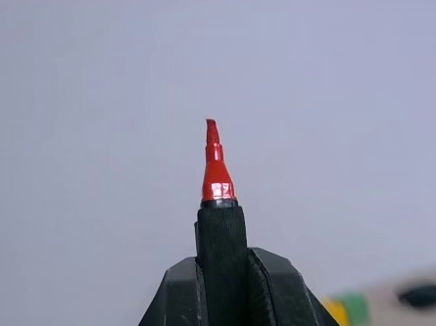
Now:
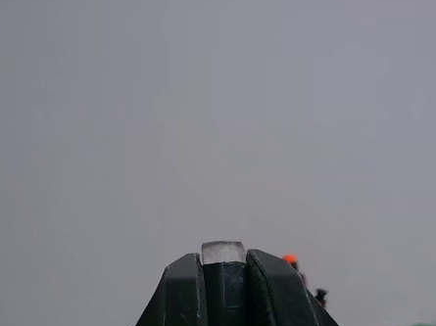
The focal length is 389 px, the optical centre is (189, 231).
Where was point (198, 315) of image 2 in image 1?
on the gripper
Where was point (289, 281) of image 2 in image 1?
on the gripper
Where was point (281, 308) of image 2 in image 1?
on the gripper
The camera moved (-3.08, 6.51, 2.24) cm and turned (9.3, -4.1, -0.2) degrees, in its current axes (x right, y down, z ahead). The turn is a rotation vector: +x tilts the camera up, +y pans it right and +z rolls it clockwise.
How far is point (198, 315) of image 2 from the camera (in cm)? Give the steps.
Same point in image 1: it moves with the camera, so can't triangulate
Depth by eye ≈ 6.9 cm
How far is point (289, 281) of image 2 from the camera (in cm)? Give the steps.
Same point in image 1: it moves with the camera, so can't triangulate
Depth by eye ≈ 7.6 cm
